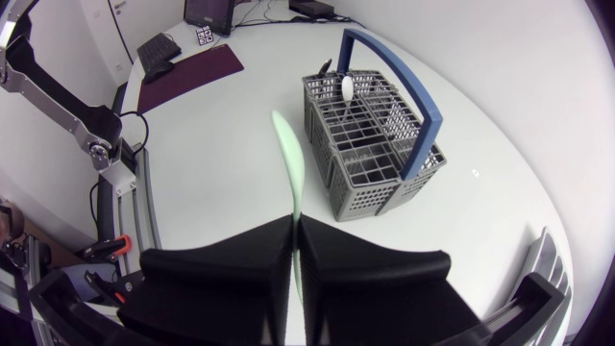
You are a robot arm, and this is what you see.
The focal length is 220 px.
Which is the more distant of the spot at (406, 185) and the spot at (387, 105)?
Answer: Of the pair the spot at (406, 185) and the spot at (387, 105), the one farther out is the spot at (387, 105).
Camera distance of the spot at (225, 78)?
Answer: The depth of the spot at (225, 78) is 0.559 m.
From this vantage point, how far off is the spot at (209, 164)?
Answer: In this image, the depth of the spot at (209, 164) is roughly 0.391 m.
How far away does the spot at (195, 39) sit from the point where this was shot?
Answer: The depth at the spot at (195, 39) is 0.768 m.
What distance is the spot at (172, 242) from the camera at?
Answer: The depth at the spot at (172, 242) is 0.303 m.
